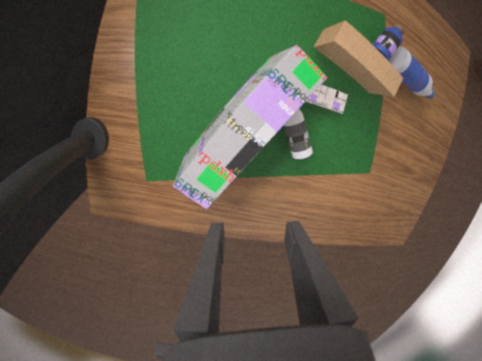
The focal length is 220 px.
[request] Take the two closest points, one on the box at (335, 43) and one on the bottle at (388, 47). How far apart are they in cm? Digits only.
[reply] 2.4
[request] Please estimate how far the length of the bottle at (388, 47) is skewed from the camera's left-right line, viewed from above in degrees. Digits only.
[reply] 51
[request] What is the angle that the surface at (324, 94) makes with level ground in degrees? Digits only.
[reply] 0
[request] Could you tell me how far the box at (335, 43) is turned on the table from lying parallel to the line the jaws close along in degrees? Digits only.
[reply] 29
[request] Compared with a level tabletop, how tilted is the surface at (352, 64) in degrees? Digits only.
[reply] 90
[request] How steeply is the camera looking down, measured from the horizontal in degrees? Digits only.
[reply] 65
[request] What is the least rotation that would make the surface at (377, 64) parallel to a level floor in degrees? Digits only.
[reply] 0
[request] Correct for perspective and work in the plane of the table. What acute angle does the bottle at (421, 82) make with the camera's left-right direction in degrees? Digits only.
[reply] 22
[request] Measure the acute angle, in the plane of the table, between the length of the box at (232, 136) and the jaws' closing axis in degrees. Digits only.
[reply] 48
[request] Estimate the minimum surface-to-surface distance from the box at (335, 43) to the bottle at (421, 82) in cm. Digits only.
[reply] 2.4
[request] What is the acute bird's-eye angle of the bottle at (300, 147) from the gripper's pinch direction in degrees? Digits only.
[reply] 70
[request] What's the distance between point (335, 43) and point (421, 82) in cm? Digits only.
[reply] 26.1
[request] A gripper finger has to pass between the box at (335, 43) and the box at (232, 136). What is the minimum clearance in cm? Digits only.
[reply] 8.1
